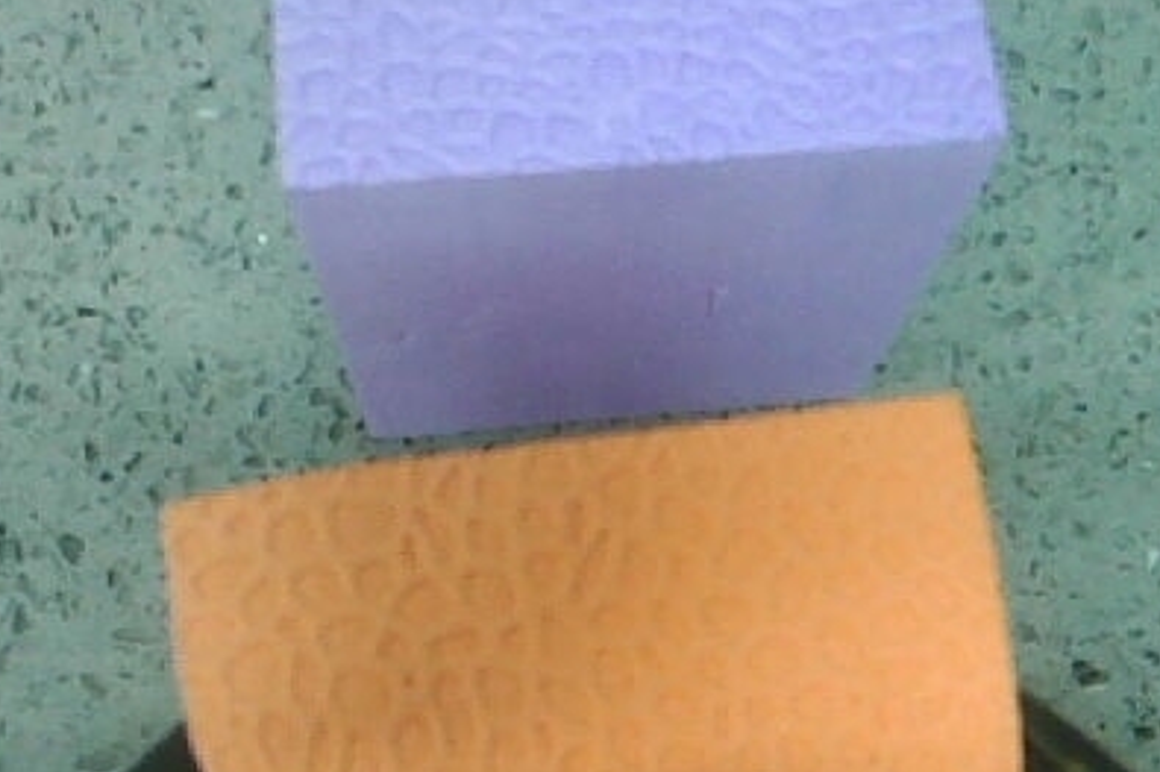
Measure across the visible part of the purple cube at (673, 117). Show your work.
True span: about 6.0 cm
Edges: (282, 131), (1004, 106)
Span in the image = sqrt((1004 - 282)^2 + (131 - 106)^2) = 722 px
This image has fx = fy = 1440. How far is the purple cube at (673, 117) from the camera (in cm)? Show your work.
Distance = focal length * true span / span in the image = 1440 * 6.0 / 722 = 12.0 cm
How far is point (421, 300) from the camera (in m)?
0.138
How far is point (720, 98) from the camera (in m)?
0.120
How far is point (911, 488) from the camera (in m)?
0.105
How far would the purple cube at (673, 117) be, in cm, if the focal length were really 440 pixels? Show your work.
Distance = focal length * true span / span in the image = 440 * 6.0 / 722 = 3.7 cm
